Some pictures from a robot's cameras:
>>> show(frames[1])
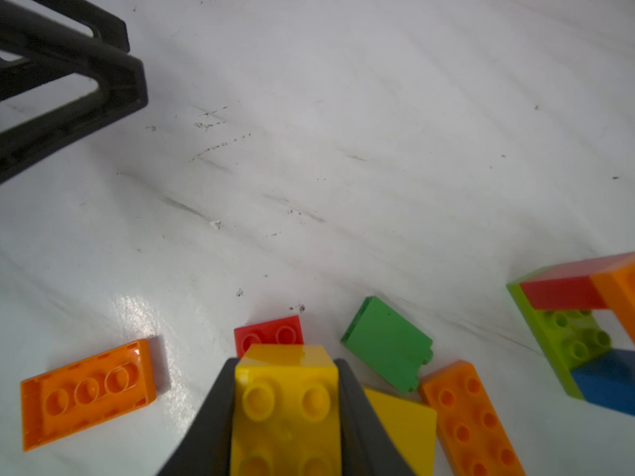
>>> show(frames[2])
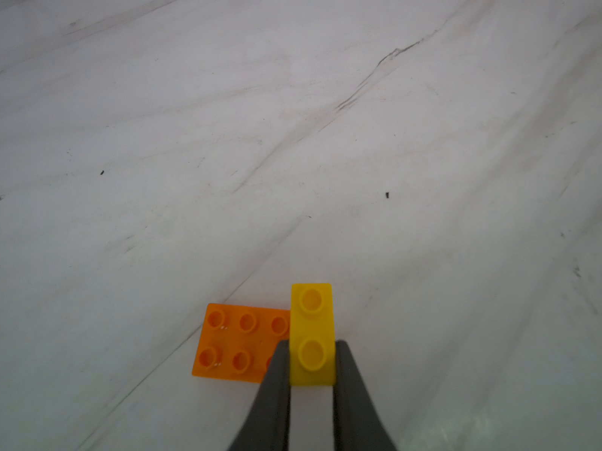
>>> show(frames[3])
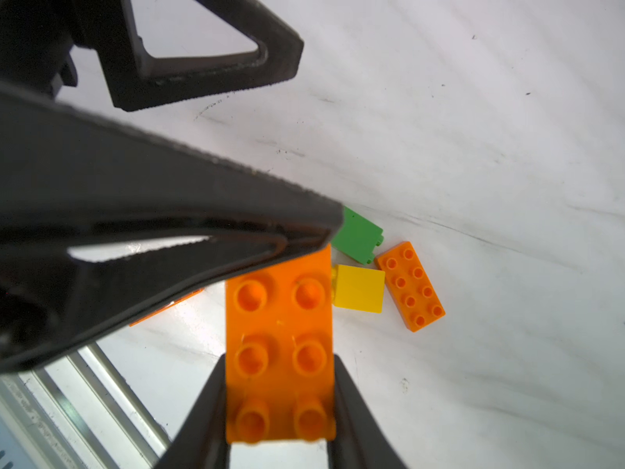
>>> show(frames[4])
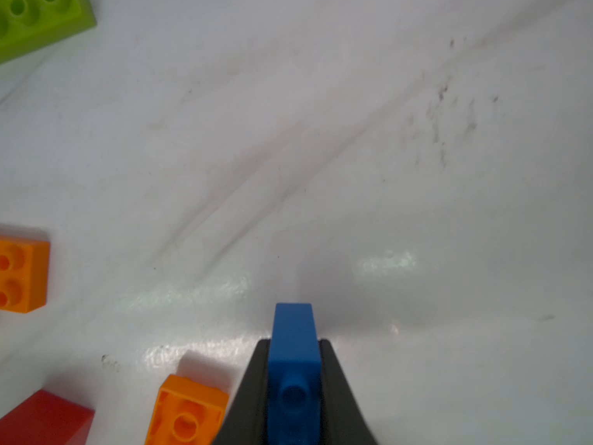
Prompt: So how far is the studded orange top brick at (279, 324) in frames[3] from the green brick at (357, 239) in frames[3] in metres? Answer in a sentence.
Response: The distance is about 0.151 metres.

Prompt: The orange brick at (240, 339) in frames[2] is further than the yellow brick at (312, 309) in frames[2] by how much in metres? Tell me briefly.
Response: About 0.036 metres further away.

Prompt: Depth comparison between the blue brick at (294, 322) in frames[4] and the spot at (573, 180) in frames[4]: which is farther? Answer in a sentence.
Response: The spot at (573, 180) in frames[4] is further.

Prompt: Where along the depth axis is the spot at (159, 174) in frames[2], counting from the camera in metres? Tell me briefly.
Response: Roughly 0.186 metres.

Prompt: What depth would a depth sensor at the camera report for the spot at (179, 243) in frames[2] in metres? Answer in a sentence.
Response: It's 0.164 metres away.

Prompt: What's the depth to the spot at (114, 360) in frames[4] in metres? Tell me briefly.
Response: Maybe 0.136 metres.

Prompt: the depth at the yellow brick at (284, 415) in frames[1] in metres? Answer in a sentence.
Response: It's roughly 0.073 metres from the lens.

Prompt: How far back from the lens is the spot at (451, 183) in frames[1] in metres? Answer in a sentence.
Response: It's roughly 0.199 metres from the lens.

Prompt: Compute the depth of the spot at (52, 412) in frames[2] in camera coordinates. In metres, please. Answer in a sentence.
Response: That's 0.131 metres.

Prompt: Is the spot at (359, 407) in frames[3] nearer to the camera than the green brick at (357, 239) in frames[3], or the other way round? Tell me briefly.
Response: the spot at (359, 407) in frames[3]

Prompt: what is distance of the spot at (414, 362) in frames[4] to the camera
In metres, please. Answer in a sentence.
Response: The depth is 0.135 metres.

